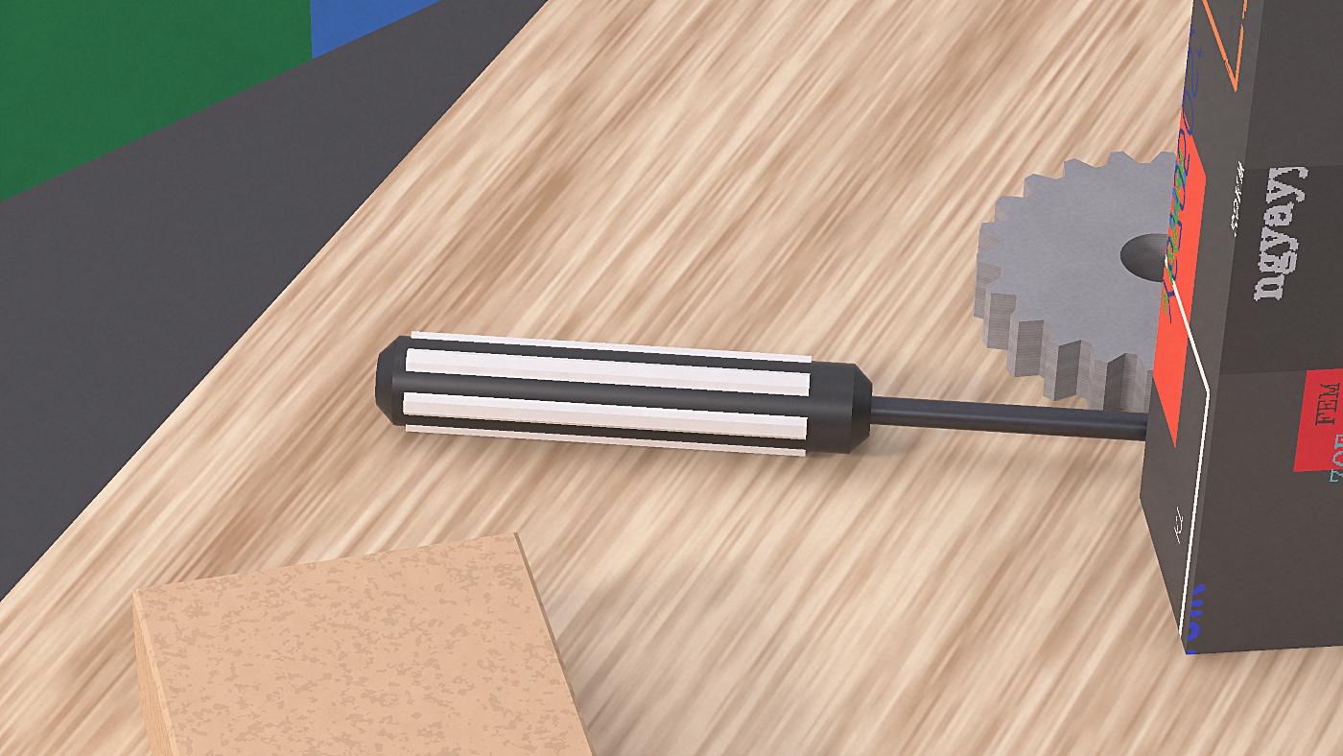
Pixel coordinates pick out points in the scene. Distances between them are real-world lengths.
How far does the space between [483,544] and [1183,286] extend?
0.111 meters

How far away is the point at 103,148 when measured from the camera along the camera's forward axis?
2042 millimetres

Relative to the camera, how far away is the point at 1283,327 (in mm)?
667

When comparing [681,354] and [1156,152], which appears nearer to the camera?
[681,354]

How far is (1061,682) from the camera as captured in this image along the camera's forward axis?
0.701 meters

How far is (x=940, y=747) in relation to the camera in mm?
689

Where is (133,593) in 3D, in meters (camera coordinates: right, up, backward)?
(-0.079, -0.031, -0.677)

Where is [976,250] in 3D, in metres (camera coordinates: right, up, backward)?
(0.052, 0.022, -0.786)

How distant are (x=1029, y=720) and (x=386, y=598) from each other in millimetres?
99

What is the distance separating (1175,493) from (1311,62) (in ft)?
0.301

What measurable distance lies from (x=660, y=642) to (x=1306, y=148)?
0.130 metres

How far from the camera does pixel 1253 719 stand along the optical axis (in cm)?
69.5

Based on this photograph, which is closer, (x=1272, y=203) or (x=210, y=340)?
(x=1272, y=203)

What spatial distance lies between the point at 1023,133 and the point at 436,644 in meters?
0.191

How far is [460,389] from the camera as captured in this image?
73.5cm

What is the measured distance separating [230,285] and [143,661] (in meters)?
0.115

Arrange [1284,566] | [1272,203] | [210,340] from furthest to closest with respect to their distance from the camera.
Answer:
[210,340], [1284,566], [1272,203]

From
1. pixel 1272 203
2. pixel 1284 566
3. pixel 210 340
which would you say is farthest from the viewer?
pixel 210 340

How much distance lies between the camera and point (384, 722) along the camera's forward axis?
65.6 cm

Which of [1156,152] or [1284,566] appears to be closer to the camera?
[1284,566]

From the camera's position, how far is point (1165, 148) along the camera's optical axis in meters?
0.811

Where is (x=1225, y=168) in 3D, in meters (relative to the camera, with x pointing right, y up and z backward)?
(0.079, 0.030, -0.660)

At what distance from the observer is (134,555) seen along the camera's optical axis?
0.719 meters
